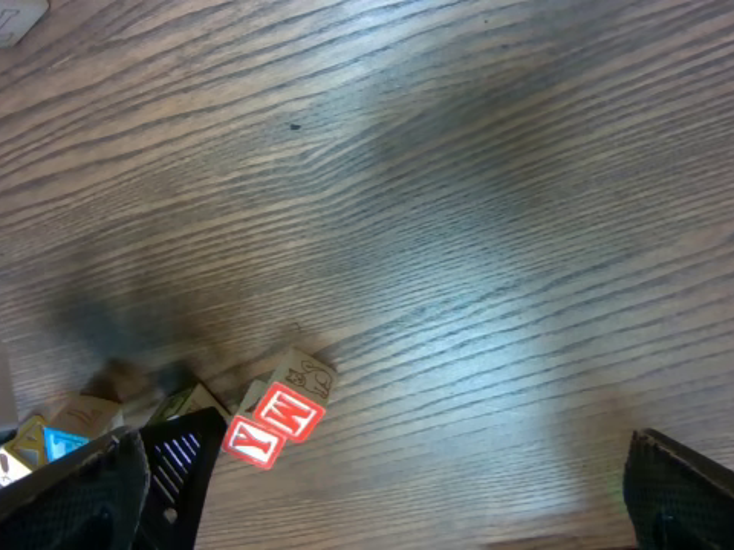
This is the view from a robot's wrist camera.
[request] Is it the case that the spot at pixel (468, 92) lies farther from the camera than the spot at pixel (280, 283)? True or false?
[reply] False
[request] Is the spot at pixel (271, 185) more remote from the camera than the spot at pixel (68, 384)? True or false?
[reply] False
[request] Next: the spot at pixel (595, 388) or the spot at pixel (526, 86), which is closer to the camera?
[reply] The spot at pixel (526, 86)
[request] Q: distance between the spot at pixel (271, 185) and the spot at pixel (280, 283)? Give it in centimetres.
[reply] 5.2 cm
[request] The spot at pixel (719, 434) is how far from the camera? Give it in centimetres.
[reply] 25.6 cm
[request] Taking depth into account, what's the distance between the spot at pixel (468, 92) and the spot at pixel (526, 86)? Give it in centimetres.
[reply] 2.3 cm
